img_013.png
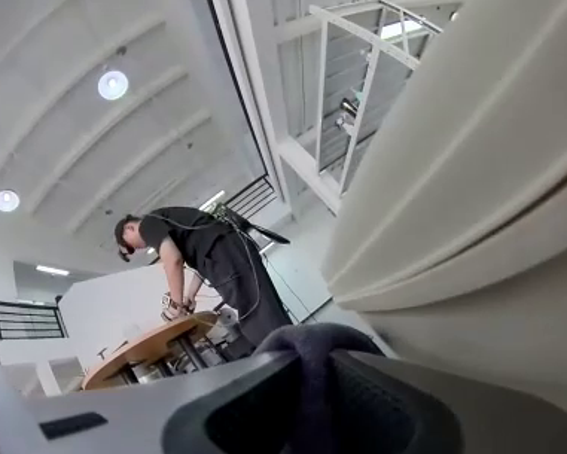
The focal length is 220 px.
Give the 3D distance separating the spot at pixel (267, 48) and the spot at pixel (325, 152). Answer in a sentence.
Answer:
The Euclidean distance from the spot at pixel (267, 48) to the spot at pixel (325, 152) measures 1.3 metres.
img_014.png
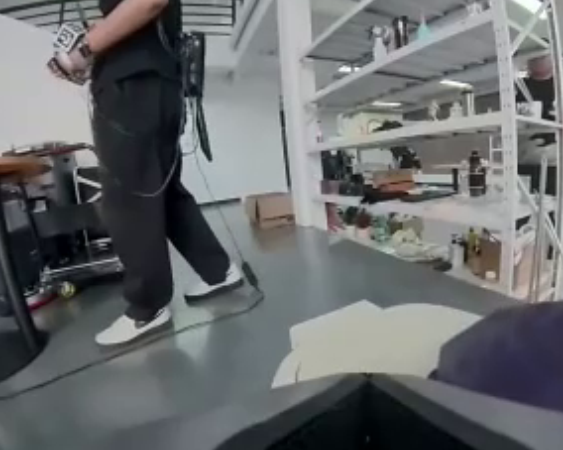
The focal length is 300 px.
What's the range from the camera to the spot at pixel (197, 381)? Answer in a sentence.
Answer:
The range from the camera to the spot at pixel (197, 381) is 0.9 metres.
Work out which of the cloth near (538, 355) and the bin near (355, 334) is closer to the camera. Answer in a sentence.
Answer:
Comparing how far the cloth near (538, 355) and the bin near (355, 334) are from the camera, the nearer is the cloth.
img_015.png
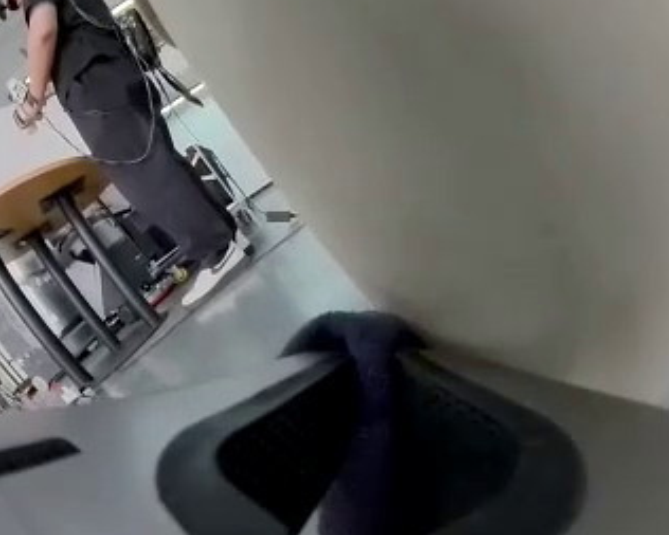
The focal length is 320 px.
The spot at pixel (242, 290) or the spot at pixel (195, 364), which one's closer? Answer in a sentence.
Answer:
For the spot at pixel (195, 364) versus the spot at pixel (242, 290), closer to the camera is the spot at pixel (195, 364).
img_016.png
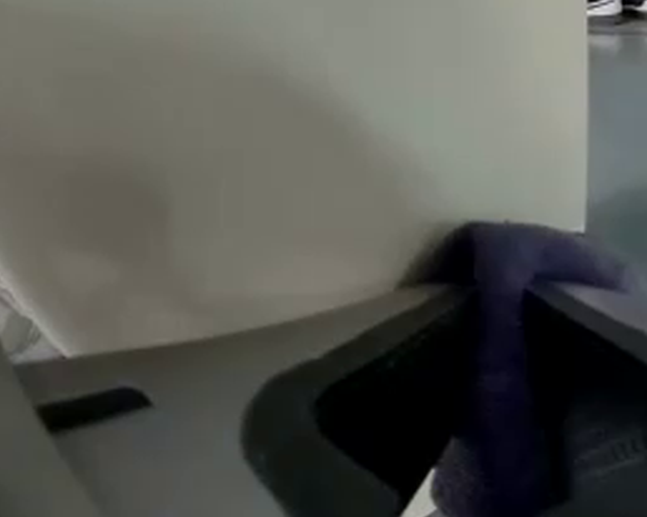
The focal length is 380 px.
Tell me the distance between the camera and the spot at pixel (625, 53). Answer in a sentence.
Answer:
In camera coordinates, the spot at pixel (625, 53) has a depth of 0.6 metres.
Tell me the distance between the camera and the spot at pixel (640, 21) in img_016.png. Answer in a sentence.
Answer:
The spot at pixel (640, 21) in img_016.png appears at a camera distance of 0.7 metres.
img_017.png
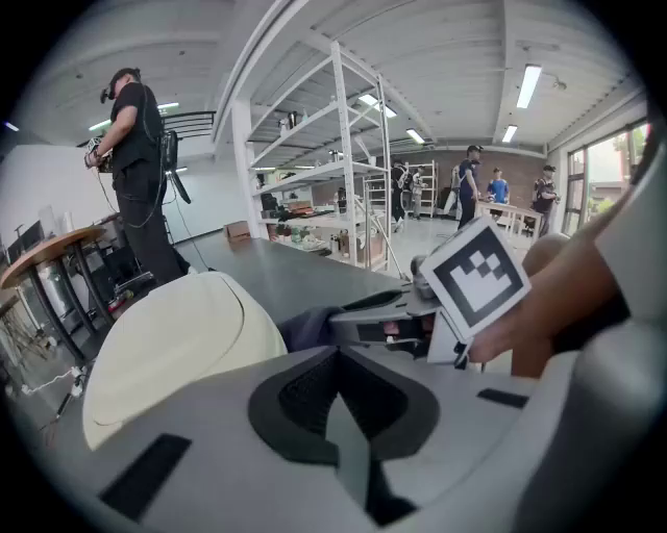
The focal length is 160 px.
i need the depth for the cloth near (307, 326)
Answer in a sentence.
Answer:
The distance between the lens and the cloth near (307, 326) is 0.2 metres.
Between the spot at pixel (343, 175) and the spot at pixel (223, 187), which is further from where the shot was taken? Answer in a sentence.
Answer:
From the camera's viewpoint, the farther of the spot at pixel (223, 187) and the spot at pixel (343, 175) is the spot at pixel (223, 187).
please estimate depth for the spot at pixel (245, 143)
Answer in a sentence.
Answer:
Along the camera's viewing axis, the spot at pixel (245, 143) is 1.8 metres out.
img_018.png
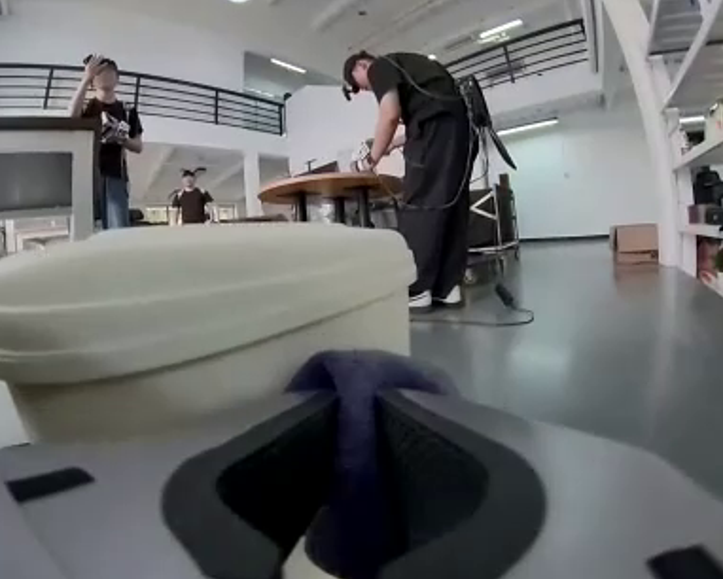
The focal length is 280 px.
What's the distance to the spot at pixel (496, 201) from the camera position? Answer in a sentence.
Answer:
Along the camera's viewing axis, the spot at pixel (496, 201) is 2.4 metres out.
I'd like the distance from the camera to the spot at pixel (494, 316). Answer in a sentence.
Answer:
The distance between the lens and the spot at pixel (494, 316) is 1.2 metres.
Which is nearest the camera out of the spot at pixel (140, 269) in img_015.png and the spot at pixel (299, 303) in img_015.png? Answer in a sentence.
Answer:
Comparing the spot at pixel (140, 269) in img_015.png and the spot at pixel (299, 303) in img_015.png, the smaller distance from the camera belongs to the spot at pixel (299, 303) in img_015.png.
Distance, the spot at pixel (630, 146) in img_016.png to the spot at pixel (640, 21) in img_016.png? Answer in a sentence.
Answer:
The spot at pixel (630, 146) in img_016.png and the spot at pixel (640, 21) in img_016.png are 0.9 metres apart.
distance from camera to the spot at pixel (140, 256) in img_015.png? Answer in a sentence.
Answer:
The camera is separated from the spot at pixel (140, 256) in img_015.png by 1.8 metres.
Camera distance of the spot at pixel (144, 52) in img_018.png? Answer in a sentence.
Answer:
The camera is separated from the spot at pixel (144, 52) in img_018.png by 3.3 metres.
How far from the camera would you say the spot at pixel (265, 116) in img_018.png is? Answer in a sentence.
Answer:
Relative to the camera, the spot at pixel (265, 116) in img_018.png sits at a depth of 5.1 metres.
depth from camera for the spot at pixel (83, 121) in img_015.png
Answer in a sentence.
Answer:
The distance between the lens and the spot at pixel (83, 121) in img_015.png is 0.9 metres.
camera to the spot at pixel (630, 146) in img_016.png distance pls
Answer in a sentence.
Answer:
Measured from the camera, the spot at pixel (630, 146) in img_016.png is 0.4 metres away.
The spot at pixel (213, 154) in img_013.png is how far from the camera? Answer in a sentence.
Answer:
The scene depth at the spot at pixel (213, 154) in img_013.png is 6.9 metres.
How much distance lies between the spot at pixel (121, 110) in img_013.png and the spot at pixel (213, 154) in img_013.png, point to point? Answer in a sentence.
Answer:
The 3D distance between the spot at pixel (121, 110) in img_013.png and the spot at pixel (213, 154) in img_013.png comes to 3.0 metres.
